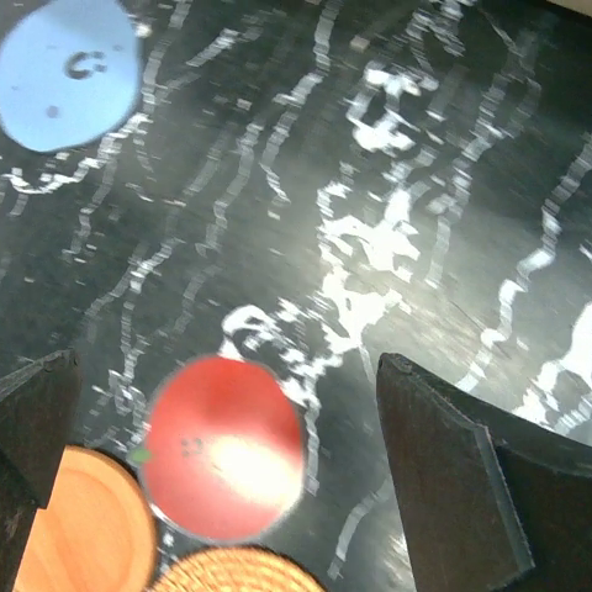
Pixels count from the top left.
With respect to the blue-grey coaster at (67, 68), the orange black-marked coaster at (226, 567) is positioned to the right in the frame.
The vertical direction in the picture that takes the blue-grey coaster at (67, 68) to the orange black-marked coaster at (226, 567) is down.
